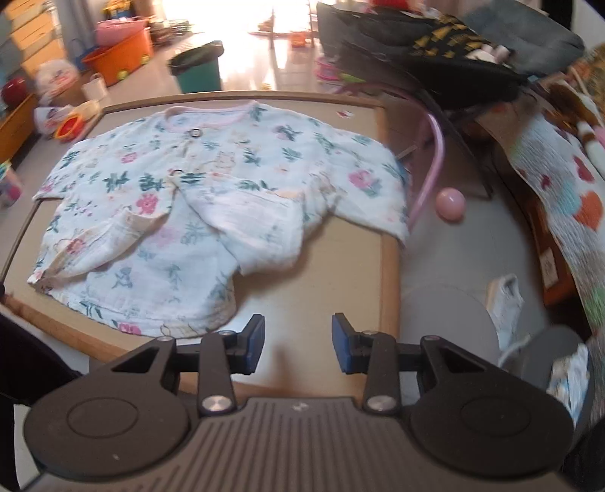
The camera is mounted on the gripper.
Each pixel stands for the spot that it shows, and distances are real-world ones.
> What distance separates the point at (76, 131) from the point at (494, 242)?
213.2 cm.
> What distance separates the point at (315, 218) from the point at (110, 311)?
20.3 cm.
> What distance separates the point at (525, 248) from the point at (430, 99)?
66.0 cm.
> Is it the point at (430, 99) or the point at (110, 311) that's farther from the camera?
The point at (430, 99).
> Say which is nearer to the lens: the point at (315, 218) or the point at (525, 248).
The point at (315, 218).
